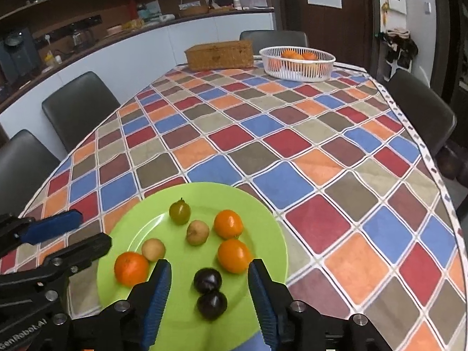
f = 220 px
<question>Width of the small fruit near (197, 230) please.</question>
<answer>2.4 cm.</answer>
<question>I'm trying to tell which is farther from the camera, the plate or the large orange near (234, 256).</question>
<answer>The large orange.</answer>
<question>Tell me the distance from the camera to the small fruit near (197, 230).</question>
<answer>24.0 cm.</answer>
